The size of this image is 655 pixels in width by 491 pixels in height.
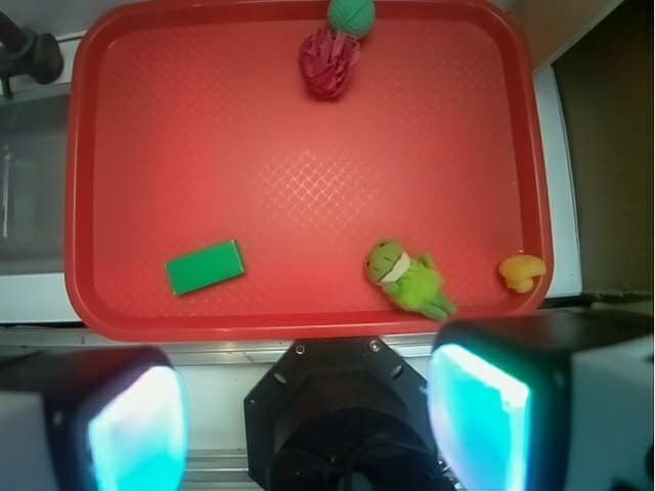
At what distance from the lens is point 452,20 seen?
305 millimetres

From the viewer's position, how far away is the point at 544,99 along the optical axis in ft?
1.01

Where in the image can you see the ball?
(351, 13)

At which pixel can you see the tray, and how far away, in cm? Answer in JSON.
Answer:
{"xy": [123, 123], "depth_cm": 29.0}

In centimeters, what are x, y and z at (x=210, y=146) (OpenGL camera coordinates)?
(-8.8, 9.0, -29.1)

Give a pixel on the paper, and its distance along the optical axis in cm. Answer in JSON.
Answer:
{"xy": [328, 60], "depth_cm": 26.7}

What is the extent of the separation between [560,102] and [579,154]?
0.06 m

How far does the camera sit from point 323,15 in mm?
299

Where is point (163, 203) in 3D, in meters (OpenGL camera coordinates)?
(-0.127, 0.041, -0.287)

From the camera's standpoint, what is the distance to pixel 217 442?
10.97 inches

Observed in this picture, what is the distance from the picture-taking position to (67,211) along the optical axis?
0.28 metres

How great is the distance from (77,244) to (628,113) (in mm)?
464

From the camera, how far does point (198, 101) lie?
0.962ft

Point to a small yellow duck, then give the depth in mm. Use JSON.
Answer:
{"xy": [522, 272], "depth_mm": 276}

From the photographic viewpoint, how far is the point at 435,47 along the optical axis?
0.997 ft

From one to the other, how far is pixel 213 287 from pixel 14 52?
28.0 centimetres

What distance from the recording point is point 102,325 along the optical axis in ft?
0.89

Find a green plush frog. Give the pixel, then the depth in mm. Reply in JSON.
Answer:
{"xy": [406, 278], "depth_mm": 268}

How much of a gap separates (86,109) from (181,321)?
0.21 m

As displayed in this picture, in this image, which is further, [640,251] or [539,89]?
[539,89]

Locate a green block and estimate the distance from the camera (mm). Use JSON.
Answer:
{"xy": [206, 265], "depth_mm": 277}
